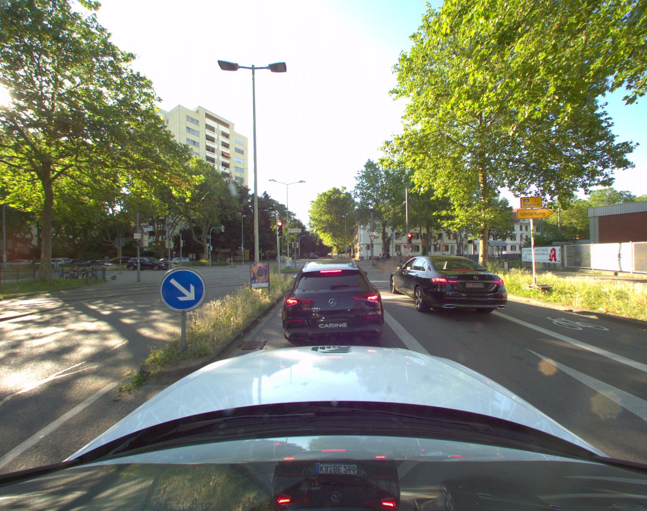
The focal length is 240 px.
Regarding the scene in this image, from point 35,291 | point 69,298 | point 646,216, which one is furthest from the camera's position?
point 646,216

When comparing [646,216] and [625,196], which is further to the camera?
[625,196]

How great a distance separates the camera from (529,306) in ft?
22.4

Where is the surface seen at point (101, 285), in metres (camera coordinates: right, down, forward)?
(-13.52, 1.85, 14.43)

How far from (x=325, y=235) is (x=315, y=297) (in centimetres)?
6374

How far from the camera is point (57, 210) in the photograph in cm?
1683

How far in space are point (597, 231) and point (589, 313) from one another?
21.8m

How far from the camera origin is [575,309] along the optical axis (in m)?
6.32

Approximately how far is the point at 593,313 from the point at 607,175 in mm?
10986

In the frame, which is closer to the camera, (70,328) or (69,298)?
(70,328)

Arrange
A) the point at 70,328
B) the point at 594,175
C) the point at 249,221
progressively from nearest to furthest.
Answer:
1. the point at 70,328
2. the point at 594,175
3. the point at 249,221

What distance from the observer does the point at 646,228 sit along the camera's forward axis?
18.0 meters

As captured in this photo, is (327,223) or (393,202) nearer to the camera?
(393,202)

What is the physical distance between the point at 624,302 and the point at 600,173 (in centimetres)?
990

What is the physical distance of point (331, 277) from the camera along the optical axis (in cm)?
407

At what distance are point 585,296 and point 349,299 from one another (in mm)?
8386

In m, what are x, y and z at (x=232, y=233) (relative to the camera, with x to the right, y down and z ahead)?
(-21.20, -4.40, 53.60)

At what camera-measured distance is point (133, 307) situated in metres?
8.12

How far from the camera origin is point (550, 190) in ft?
51.0

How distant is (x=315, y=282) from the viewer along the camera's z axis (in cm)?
399

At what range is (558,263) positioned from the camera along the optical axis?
18027mm

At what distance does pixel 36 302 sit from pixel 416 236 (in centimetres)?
5934

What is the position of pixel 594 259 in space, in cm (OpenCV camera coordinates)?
(1633, 31, 1482)
